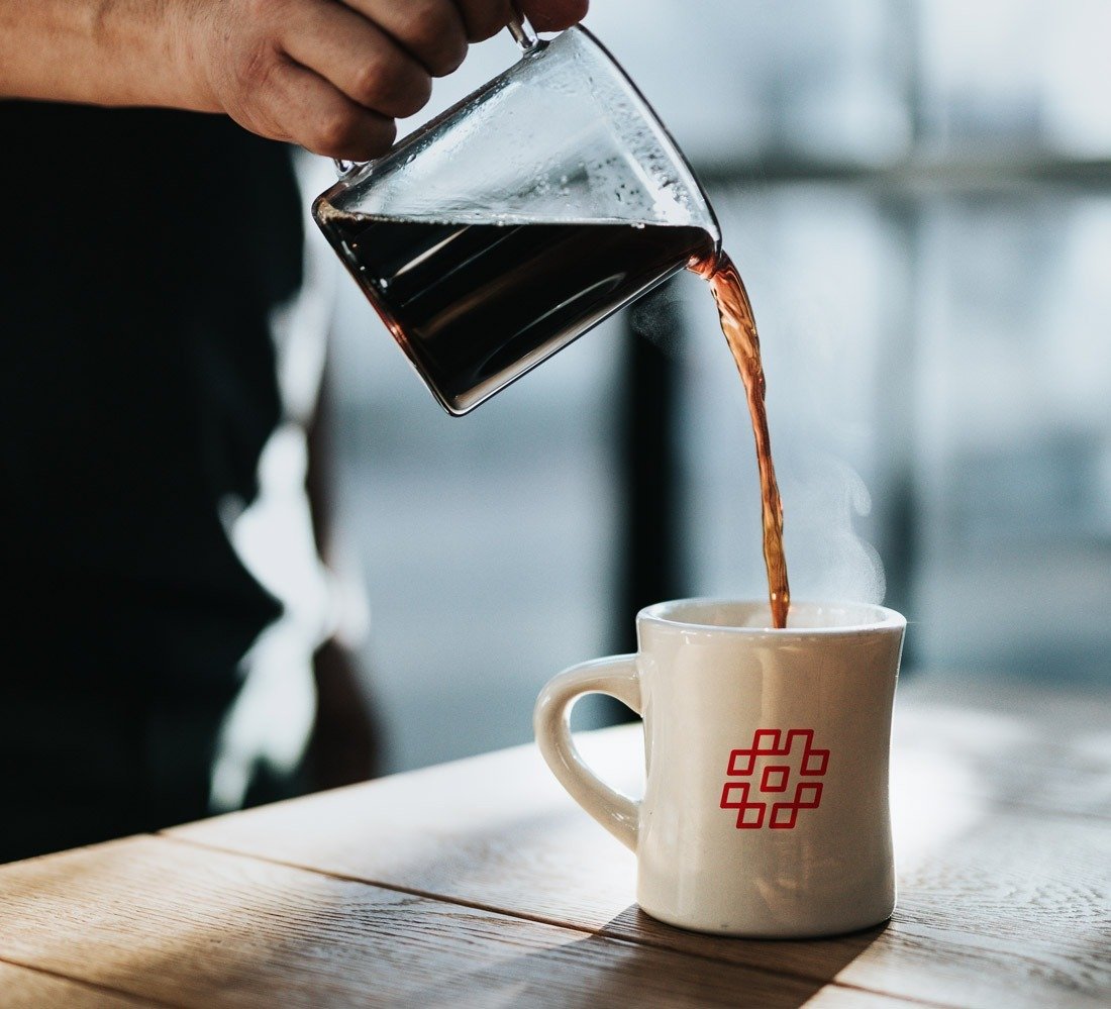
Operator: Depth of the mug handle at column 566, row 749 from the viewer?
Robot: Approx. 68.9 centimetres.
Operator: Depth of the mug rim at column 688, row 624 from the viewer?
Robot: Approx. 65.3 centimetres.
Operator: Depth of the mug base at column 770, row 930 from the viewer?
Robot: Approx. 63.5 centimetres.
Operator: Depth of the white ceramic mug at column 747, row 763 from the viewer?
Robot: Approx. 64.0 centimetres.
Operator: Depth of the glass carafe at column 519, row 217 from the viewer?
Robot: Approx. 65.5 centimetres.
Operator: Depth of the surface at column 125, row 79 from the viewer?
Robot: Approx. 79.8 centimetres.
